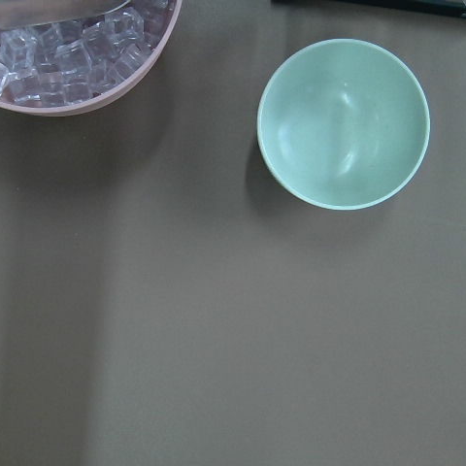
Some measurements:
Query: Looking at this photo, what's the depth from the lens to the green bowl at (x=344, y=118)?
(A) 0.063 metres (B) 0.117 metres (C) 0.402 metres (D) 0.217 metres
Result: C
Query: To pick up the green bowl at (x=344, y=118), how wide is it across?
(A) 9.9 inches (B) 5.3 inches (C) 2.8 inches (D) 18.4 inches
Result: B
